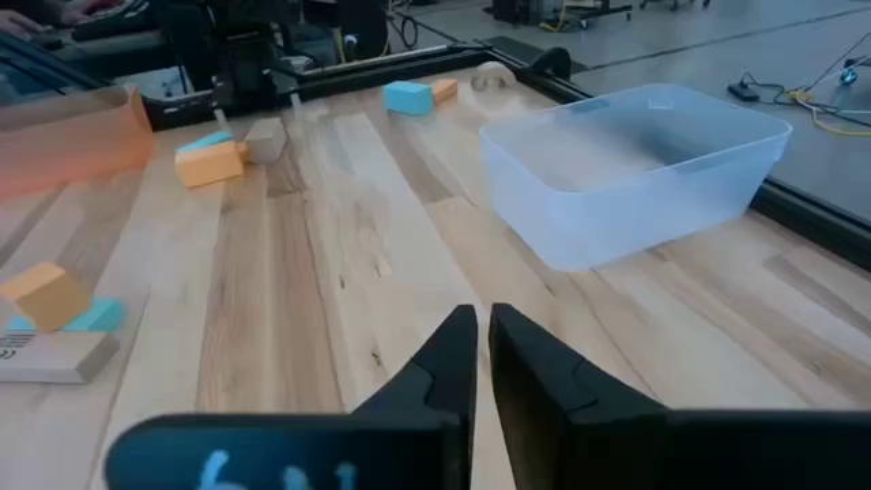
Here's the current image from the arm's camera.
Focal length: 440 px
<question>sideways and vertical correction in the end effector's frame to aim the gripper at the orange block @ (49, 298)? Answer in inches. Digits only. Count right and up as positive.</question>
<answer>-10.1, -2.8</answer>
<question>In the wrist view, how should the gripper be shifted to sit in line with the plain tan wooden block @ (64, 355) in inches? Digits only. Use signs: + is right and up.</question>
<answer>-9.4, -3.9</answer>
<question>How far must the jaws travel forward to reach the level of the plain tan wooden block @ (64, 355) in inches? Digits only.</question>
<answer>5.1</answer>
